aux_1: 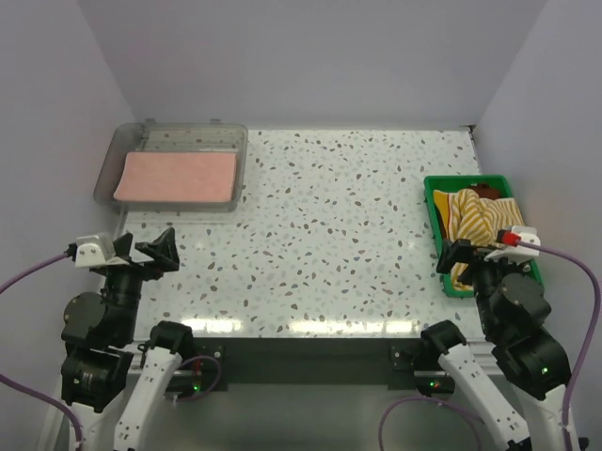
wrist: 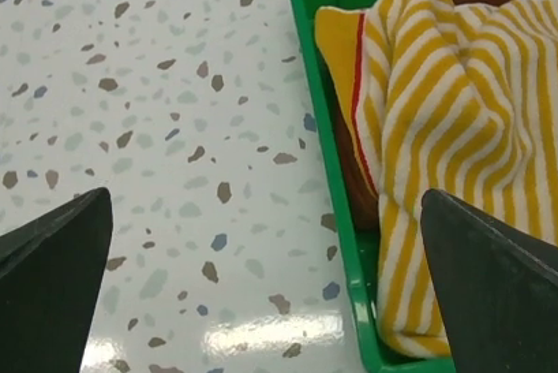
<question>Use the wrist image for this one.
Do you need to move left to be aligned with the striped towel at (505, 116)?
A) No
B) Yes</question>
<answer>A) No</answer>
